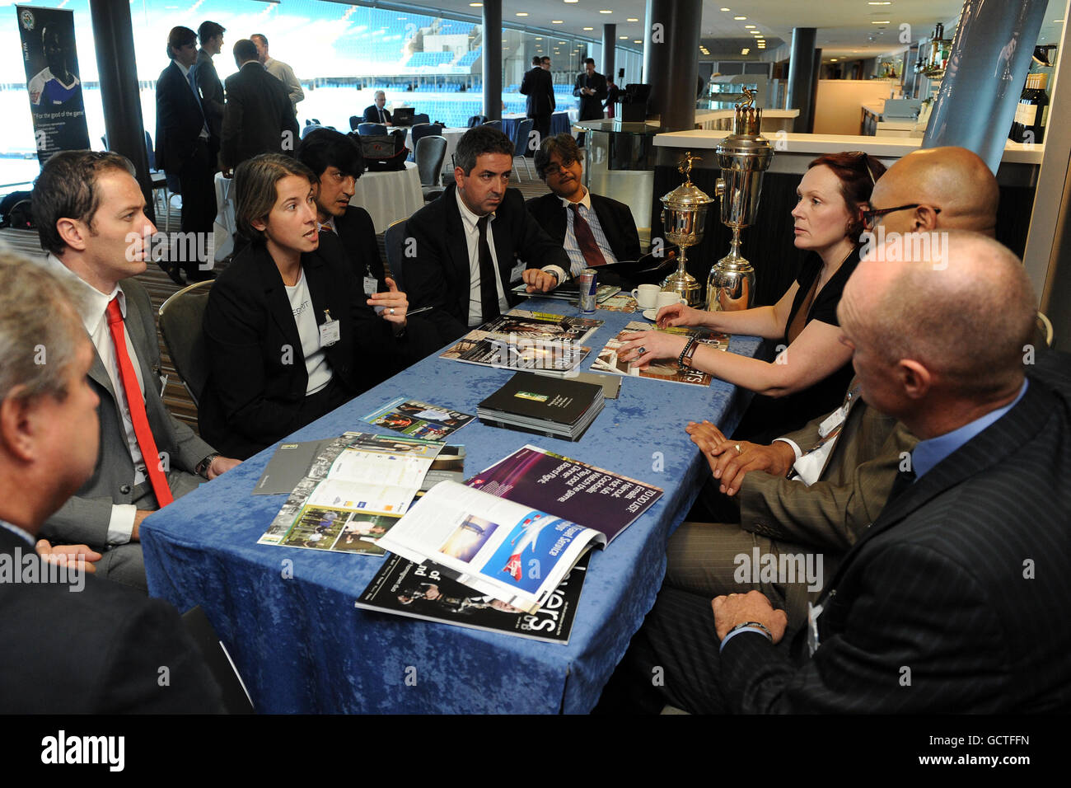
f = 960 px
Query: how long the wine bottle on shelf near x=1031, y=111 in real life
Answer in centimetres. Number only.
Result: 25.8
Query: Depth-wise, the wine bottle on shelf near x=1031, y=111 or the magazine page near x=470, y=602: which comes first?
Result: magazine page
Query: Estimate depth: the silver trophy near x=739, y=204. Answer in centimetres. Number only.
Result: 257.4
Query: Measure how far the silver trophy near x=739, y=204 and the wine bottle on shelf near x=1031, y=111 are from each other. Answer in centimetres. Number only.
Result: 153.4
